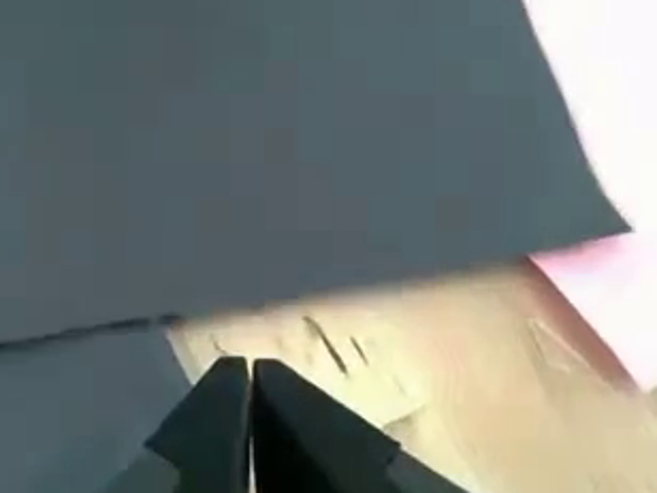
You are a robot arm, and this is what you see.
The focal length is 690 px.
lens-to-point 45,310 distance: 141 mm.
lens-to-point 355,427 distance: 79 mm.
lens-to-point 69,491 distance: 128 mm.
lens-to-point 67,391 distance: 135 mm.
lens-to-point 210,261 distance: 154 mm.
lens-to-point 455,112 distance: 182 mm.
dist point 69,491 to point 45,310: 38 mm.
